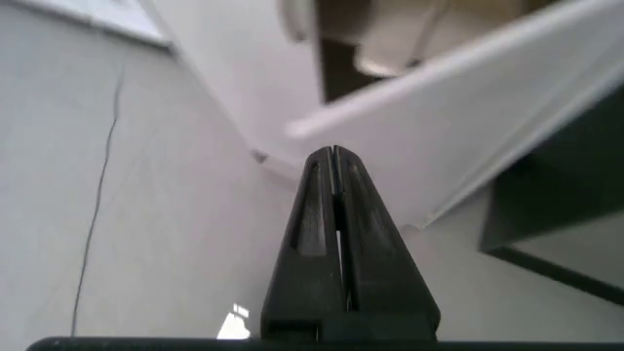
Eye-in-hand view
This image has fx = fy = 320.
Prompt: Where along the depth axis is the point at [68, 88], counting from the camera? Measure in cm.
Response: 141.5 cm

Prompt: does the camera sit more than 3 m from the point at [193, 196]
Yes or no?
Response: No

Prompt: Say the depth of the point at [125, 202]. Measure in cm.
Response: 118.0 cm

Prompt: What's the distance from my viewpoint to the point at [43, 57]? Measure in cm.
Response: 147.6 cm

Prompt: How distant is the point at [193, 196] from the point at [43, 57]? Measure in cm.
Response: 108.2 cm

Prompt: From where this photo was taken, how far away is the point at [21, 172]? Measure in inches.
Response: 50.8 in

